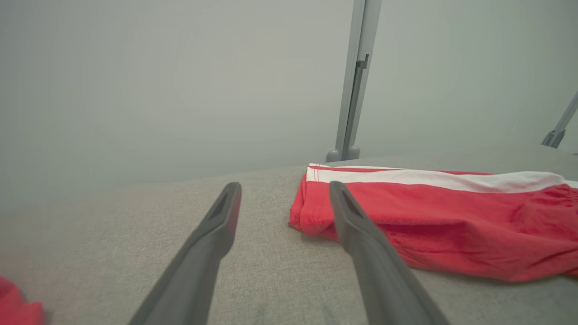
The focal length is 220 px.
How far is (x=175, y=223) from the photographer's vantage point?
0.25 m

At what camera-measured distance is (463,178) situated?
267 mm

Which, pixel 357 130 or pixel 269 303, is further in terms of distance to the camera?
pixel 357 130

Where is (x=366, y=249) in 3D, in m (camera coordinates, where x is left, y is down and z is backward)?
(-0.025, 0.024, -0.070)

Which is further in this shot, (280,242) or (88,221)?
(88,221)

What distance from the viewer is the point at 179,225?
24.6cm

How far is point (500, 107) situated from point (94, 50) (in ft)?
3.88

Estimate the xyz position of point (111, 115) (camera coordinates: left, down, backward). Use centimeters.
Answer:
(39.7, -13.0, -48.2)

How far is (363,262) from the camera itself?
7.1 cm

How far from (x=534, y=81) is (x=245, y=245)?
1.11m

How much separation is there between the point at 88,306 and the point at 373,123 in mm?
716

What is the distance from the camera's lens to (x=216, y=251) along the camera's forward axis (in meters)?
0.07

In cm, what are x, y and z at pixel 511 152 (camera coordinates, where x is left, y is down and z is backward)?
(-43.3, -4.0, -41.4)

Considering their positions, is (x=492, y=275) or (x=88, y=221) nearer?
(x=492, y=275)

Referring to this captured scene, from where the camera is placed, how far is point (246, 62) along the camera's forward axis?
0.50 metres

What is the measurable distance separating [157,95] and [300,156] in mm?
398

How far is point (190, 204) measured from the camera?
28.0 centimetres

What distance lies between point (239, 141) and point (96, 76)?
1.072 feet

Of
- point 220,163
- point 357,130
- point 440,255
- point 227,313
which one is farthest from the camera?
point 357,130

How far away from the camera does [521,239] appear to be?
16.5 cm

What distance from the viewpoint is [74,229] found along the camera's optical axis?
9.65 inches

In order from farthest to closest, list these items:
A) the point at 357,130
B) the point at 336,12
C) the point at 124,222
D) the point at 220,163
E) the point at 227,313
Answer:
the point at 357,130 > the point at 220,163 > the point at 336,12 > the point at 124,222 > the point at 227,313

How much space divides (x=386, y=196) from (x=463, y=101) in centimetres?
68.8
